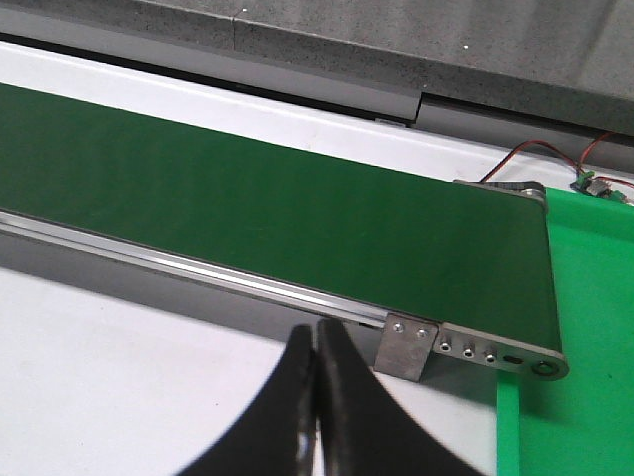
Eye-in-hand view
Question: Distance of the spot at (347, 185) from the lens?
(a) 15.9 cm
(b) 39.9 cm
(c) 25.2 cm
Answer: b

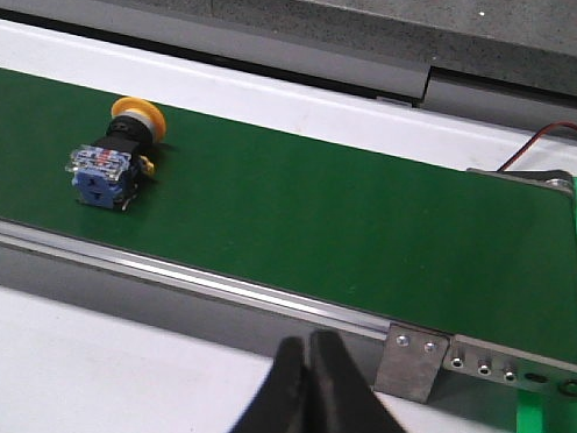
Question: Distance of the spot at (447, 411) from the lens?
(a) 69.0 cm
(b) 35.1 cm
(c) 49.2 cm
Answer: b

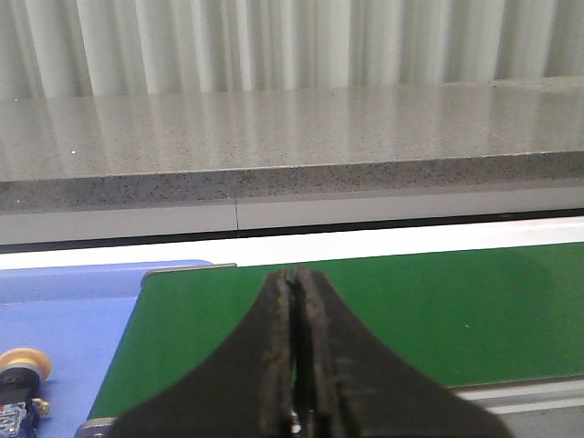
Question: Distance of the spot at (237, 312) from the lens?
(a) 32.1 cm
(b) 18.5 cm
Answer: a

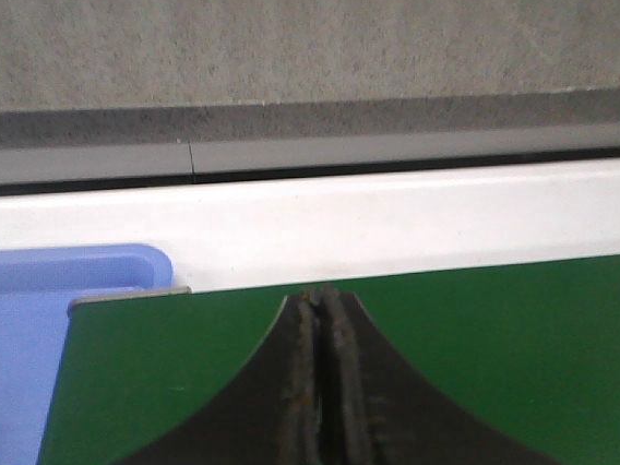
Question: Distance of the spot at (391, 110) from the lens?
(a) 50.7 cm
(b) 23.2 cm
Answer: a

